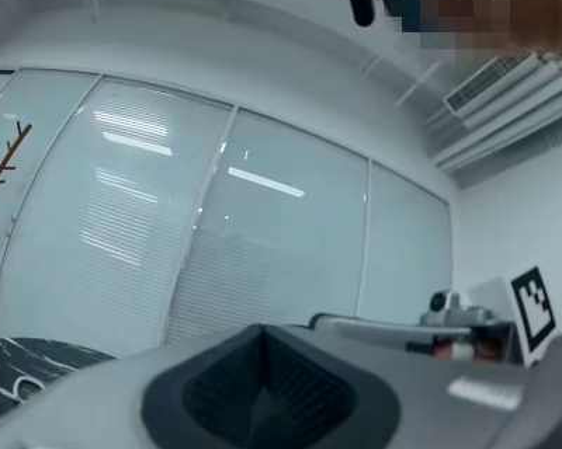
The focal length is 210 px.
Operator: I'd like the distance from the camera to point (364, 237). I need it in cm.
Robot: 144.8 cm, roughly.
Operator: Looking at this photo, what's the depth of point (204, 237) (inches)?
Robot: Estimated at 43.5 in.
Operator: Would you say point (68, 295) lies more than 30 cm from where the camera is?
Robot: Yes.
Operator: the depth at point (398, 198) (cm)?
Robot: It's roughly 165.3 cm from the lens.
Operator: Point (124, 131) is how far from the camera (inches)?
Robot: Maybe 42.1 in.
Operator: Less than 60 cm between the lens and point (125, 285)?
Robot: No.
